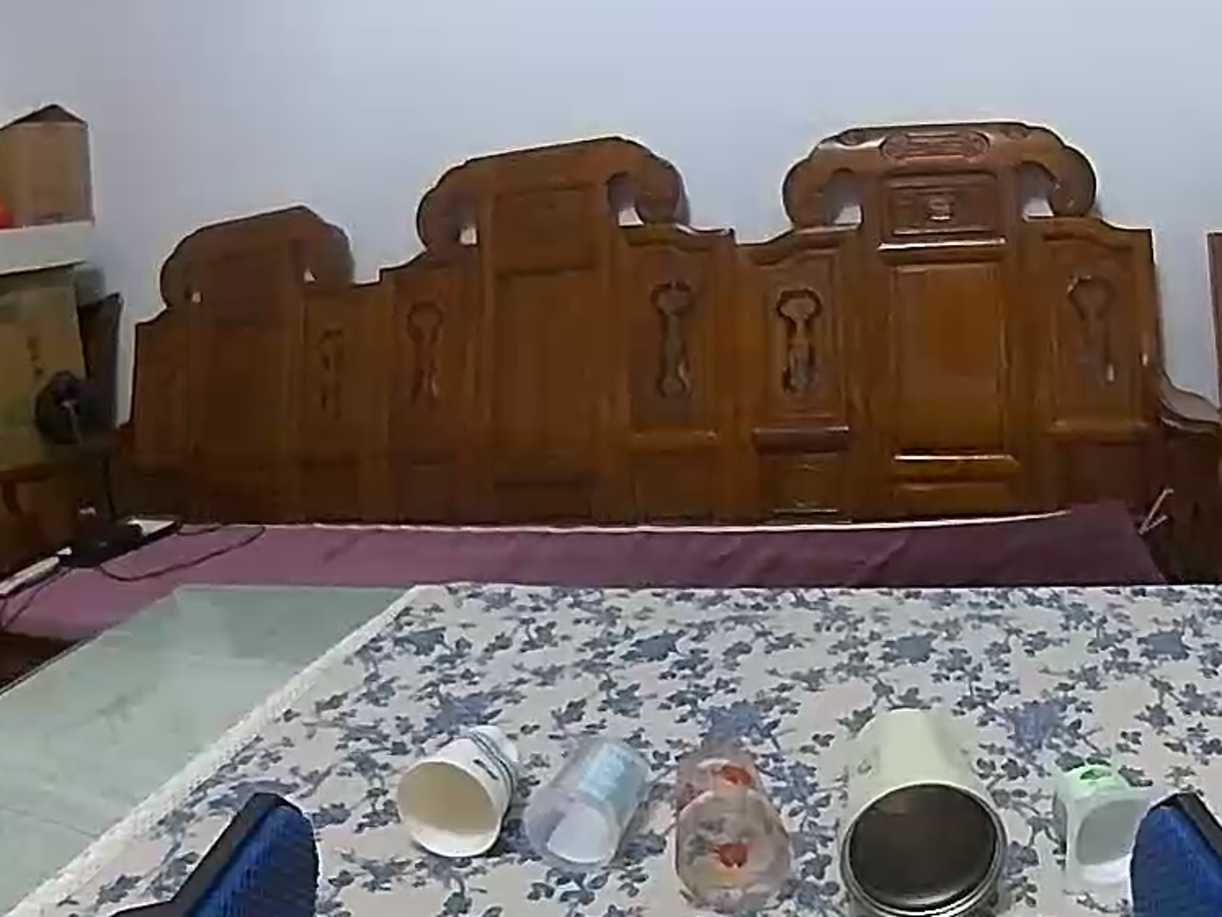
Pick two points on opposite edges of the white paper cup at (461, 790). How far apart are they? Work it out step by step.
Physical span ≈ 7.0 cm
Opposite edges: (433, 750), (496, 840)
Span in pixels = √((496 − 433)² + (840 − 750)²) = 110 px
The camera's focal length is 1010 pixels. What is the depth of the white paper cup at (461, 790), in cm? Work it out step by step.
Depth = focal length × physical span ÷ span in pixels = 1010 × 7.0 ÷ 110 = 64.3 cm
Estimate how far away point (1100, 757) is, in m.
0.662
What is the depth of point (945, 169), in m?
1.569
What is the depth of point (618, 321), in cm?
173.6
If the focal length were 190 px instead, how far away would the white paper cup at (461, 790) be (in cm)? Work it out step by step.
Depth = focal length × physical span ÷ span in pixels = 190 × 7.0 ÷ 110 = 12.1 cm
